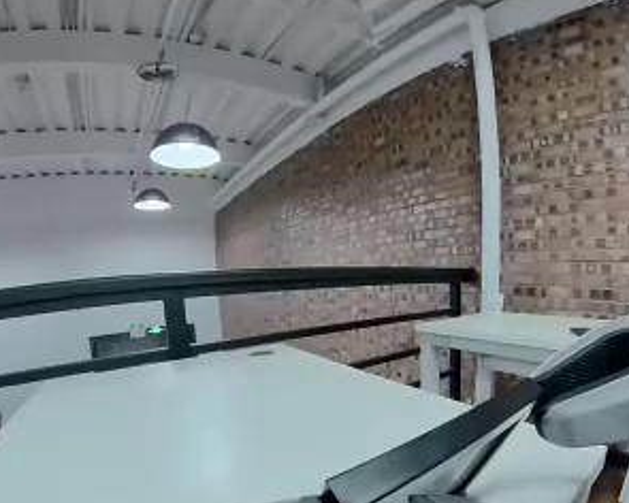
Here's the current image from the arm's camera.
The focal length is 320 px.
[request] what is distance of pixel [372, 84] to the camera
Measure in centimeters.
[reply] Roughly 271.4 centimetres.
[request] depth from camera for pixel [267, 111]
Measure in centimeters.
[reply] Estimated at 414.8 centimetres.
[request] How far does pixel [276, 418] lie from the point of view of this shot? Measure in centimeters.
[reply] Its depth is about 37.4 centimetres.
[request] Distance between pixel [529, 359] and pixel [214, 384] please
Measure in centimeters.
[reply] Somewhere around 86.0 centimetres.
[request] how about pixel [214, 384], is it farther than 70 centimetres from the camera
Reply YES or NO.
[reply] NO.
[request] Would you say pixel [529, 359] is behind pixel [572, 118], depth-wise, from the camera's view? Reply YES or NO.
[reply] NO.
